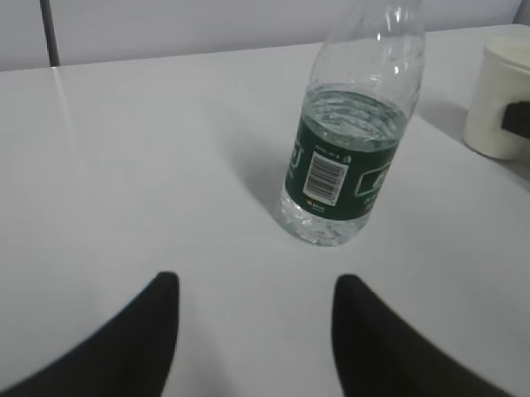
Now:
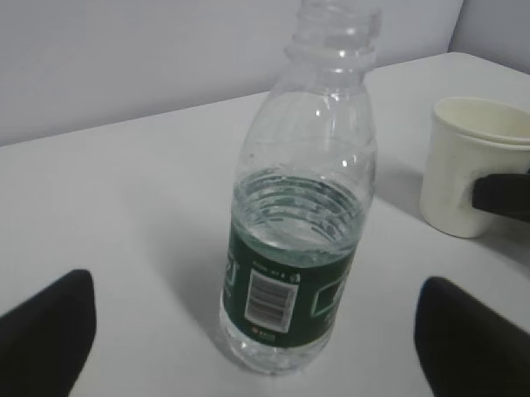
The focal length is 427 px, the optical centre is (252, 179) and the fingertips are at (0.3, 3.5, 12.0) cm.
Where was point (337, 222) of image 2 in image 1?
[385, 118]
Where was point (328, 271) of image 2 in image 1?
[372, 158]
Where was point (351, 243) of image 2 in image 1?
[395, 137]
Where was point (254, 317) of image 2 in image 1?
[310, 191]
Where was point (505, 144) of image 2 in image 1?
out of view
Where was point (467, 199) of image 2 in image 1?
[498, 122]
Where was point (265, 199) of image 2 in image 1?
[330, 98]
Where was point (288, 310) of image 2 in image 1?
[337, 186]
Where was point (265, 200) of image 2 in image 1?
[330, 99]
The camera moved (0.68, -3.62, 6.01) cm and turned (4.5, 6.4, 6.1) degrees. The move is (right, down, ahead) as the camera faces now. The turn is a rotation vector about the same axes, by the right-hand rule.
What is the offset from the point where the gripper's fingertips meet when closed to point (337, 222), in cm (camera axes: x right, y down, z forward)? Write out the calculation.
In image 1: (385, 118)
Lens distortion: small
Corrected for the turn = (385, 118) rotated by (-4.5, -6.4, -6.1) degrees = (328, 142)
Parallax in y = 142 − 222 = -80 px
Pixels from centre = 142 − 179 = -37 px
Depth = (focal length × move down − pixels from centre × move ahead) ÷ parallax = (427 × (-3.62) − (-37) × 6.01) ÷ (-80) = (-1545.74 − (-222.37)) ÷ (-80) = -1323.37 ÷ (-80) = 16.5 cm
Right of the camera = (x − centre x) × depth ÷ focal length = (337 − 252) × 16.5 ÷ 427 = 3.3 cm
Down from the camera = (y − centre y) × depth ÷ focal length = (222 − 179) × 16.5 ÷ 427 = 1.7 cm
From the fingertips = (right, down, depth) − fingertips = (3.3, 1.7, 16.5) − (0.3, 3.5, 12.0) = (3.0, -1.8, 4.5) cm
If I closed now, would that point be between the fingertips? no
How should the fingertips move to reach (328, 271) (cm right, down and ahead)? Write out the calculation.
In image 1: (372, 158)
Lens distortion: small
Corrected for the turn = (372, 158) rotated by (-4.5, -6.4, -6.1) degrees = (321, 182)
Parallax in y = 182 − 271 = -89 px
Pixels from centre = 182 − 179 = 3 px
Depth = (focal length × move down − pixels from centre × move ahead) ÷ parallax = (427 × (-3.62) − 3 × 6.01) ÷ (-89) = (-1545.74 − 18.03) ÷ (-89) = -1563.77 ÷ (-89) = 17.6 cm
Right of the camera = (x − centre x) × depth ÷ focal length = (328 − 252) × 17.6 ÷ 427 = 3.1 cm
Down from the camera = (y − centre y) × depth ÷ focal length = (271 − 179) × 17.6 ÷ 427 = 3.8 cm
From the fingertips = (right, down, depth) − fingertips = (3.1, 3.8, 17.6) − (0.3, 3.5, 12.0) = (2.8, 0.3, 5.6) cm
If I closed now, would that point be between the fingertips? no
